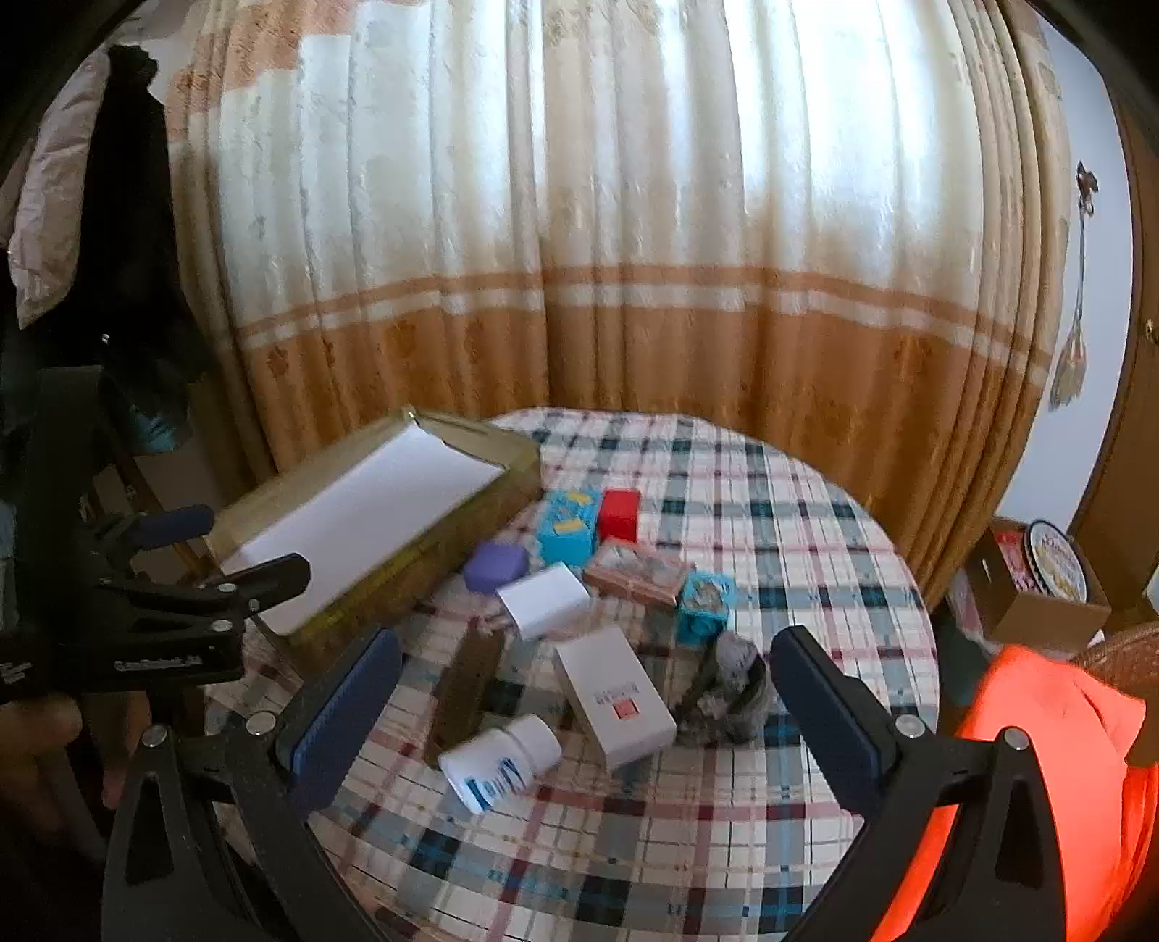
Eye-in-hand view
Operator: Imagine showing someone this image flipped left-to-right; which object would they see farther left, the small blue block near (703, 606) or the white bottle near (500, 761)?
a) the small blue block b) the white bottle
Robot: a) the small blue block
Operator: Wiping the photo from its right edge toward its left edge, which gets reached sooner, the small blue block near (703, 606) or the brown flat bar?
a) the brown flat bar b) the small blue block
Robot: b) the small blue block
